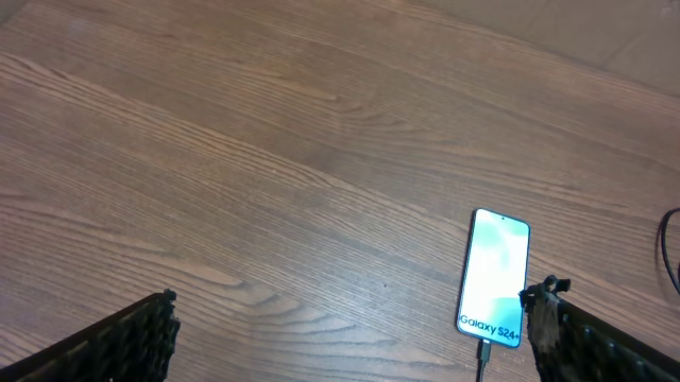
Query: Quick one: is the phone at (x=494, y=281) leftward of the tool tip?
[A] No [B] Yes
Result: [A] No
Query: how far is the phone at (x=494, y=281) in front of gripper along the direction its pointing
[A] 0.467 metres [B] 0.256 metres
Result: [B] 0.256 metres
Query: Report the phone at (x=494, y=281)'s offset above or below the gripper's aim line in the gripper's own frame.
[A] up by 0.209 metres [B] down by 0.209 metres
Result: [B] down by 0.209 metres
